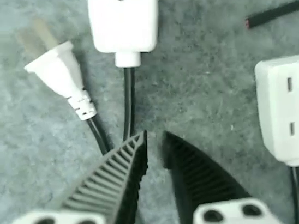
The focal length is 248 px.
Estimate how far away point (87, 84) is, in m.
0.122
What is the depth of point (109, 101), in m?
0.123
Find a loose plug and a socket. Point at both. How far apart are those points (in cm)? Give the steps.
Loose plug: pixel (58, 66), depth: about 10.9 cm
Socket: pixel (121, 6), depth: about 10.0 cm
Offset in the image plane: about 3.8 cm
Depth offset = 10.9 - 10.0 = 0.9 cm
Total distance = sqrt(offset in the image plane^2 + depth offset^2) = sqrt(3.8^2 + 0.9^2) = 3.9 cm
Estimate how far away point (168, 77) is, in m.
0.122
